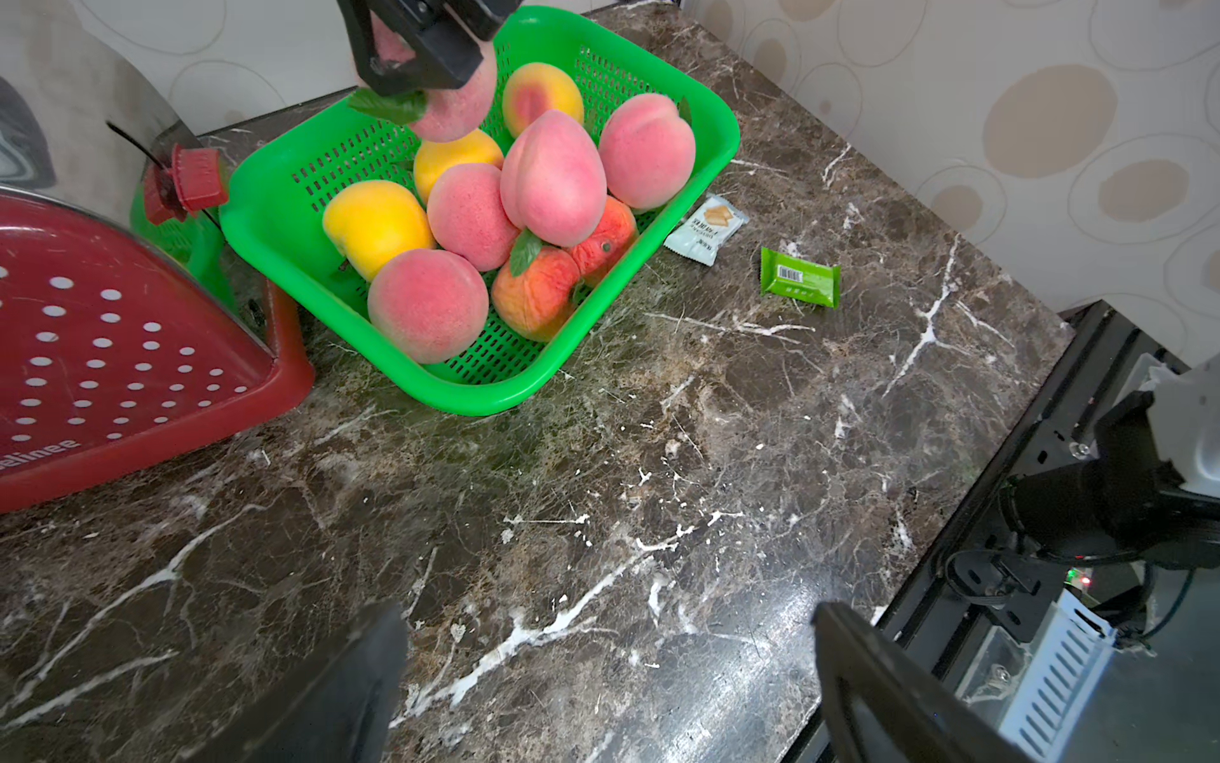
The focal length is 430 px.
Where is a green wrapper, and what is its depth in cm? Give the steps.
Position in the image: (798, 279)
Edge pixels: (761, 269), (839, 287)
Apparent size = sqrt((839 - 761)^2 + (287 - 269)^2) = 80 px
Actual size: about 8.1 cm
Distance = focal length * actual size / apparent size = 430 * 8.1 / 80 = 43.5 cm
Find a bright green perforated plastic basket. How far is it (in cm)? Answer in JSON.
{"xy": [345, 147], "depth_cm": 34.1}
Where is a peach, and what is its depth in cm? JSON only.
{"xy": [429, 290], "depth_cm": 28.9}
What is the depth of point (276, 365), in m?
0.300
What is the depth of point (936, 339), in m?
0.446
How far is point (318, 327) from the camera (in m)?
0.361
